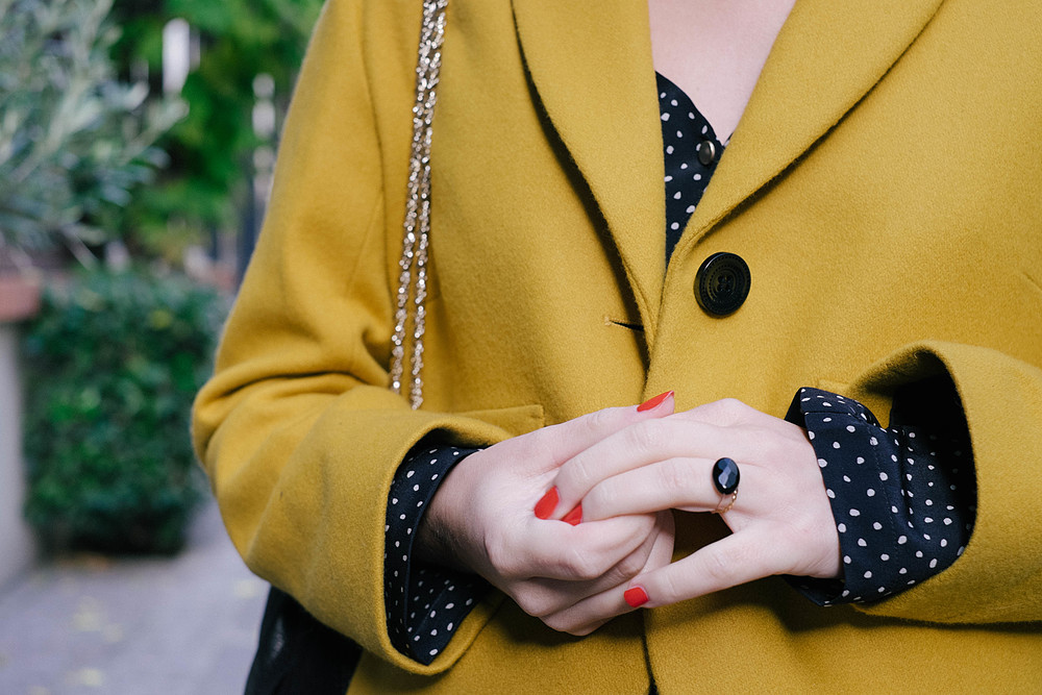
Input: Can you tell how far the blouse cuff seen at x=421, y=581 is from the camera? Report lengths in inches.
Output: 26.7 inches.
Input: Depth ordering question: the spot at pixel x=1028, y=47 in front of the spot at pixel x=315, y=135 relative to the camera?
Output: Yes.
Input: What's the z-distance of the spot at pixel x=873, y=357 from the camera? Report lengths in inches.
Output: 25.4 inches.
